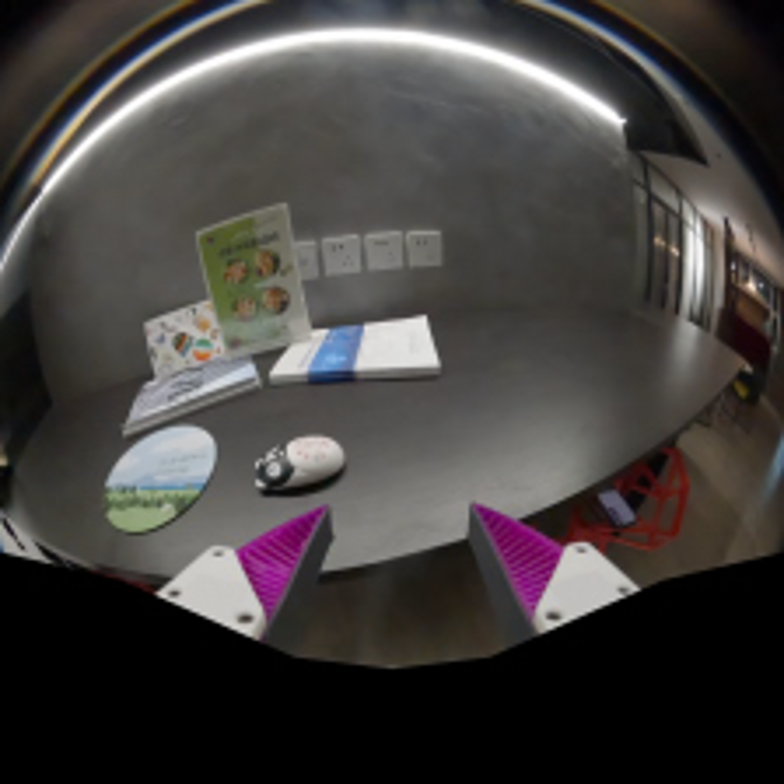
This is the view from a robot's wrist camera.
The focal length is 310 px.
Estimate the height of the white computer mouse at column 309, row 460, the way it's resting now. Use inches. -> around 1.5 inches
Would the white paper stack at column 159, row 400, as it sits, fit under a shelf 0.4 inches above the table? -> no
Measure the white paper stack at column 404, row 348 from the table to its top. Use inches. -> around 1.2 inches
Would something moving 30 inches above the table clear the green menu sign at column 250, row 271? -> yes
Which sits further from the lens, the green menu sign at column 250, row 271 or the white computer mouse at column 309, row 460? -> the green menu sign
